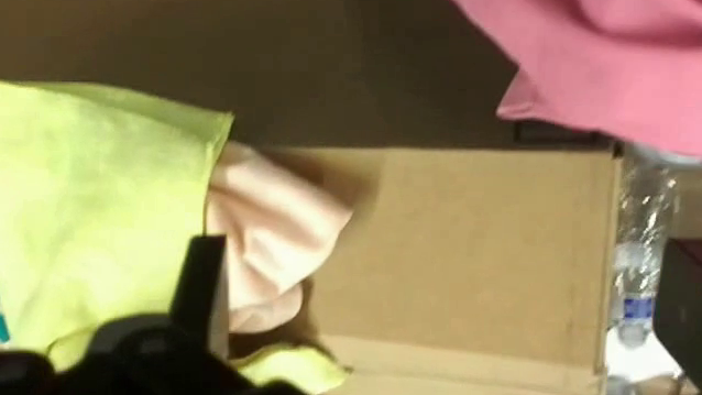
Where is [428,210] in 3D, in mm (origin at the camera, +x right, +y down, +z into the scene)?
(39, 6, 418)

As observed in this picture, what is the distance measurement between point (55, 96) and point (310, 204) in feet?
0.50

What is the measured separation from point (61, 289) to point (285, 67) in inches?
6.94

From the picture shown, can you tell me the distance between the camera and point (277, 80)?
45.6 cm

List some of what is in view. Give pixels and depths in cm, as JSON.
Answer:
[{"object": "towel", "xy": [87, 206], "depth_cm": 40.7}]

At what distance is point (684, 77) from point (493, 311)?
25.3 cm

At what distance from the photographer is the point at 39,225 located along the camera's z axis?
0.42 metres

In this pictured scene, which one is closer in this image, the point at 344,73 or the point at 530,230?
the point at 530,230

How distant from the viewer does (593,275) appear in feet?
1.40

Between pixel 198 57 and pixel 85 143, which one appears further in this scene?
pixel 198 57

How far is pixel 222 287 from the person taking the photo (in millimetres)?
138

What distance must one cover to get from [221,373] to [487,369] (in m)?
0.41

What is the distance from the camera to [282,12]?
51.9 centimetres

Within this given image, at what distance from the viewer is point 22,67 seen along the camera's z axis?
509mm

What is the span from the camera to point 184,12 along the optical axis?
537 millimetres

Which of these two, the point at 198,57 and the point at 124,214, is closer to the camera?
the point at 124,214

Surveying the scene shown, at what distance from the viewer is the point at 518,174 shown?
39.2cm

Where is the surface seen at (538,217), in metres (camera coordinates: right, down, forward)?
(0.092, 0.009, 0.408)
